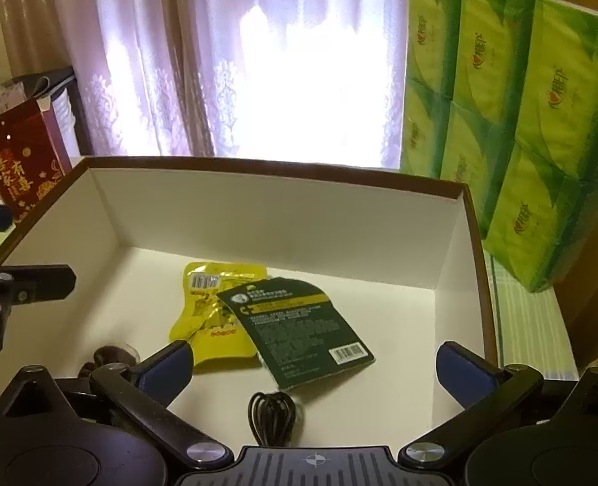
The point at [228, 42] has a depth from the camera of 1174 mm.
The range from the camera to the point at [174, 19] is 1102 mm.
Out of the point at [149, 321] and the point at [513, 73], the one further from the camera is the point at [149, 321].
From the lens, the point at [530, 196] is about 287 mm away.
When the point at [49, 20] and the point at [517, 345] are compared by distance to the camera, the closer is the point at [517, 345].
